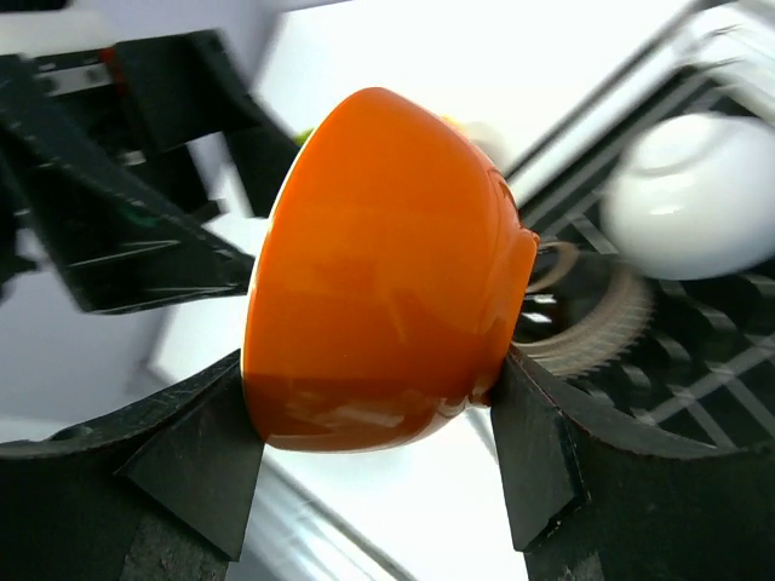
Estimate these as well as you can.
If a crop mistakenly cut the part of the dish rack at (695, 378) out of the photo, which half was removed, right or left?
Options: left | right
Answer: right
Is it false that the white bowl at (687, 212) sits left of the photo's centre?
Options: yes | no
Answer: yes
